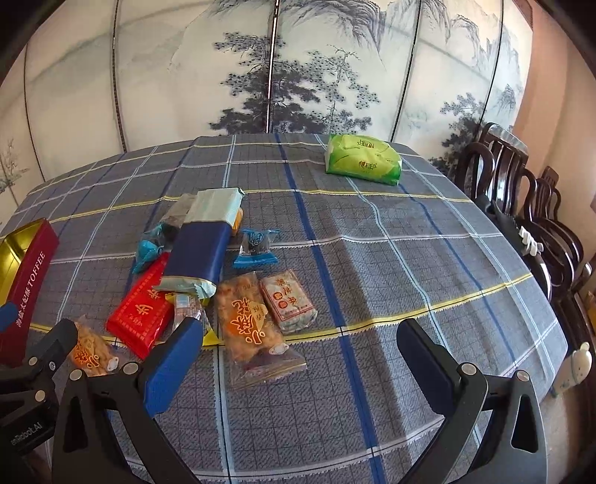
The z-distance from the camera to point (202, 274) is 0.174 m.
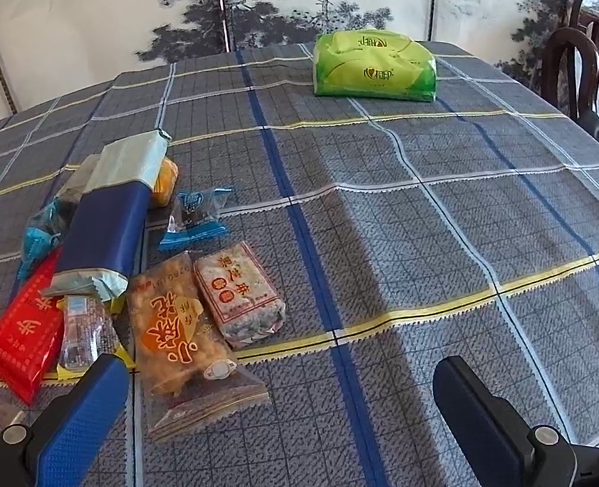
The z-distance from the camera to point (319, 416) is 0.149 m.
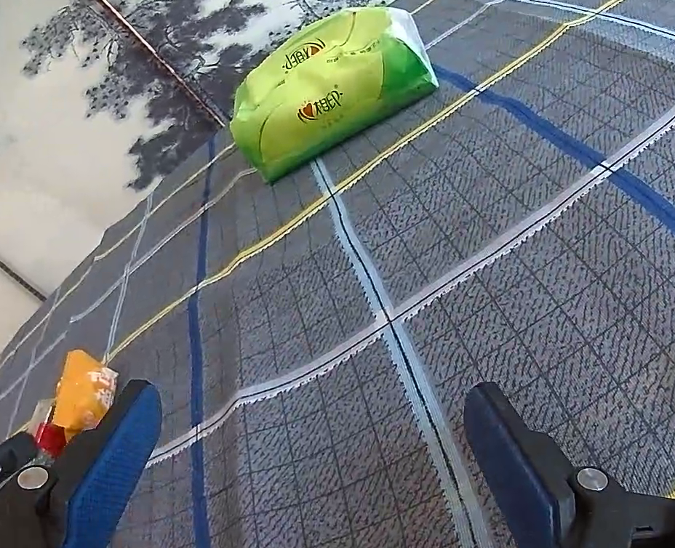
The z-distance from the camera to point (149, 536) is 0.164 m.
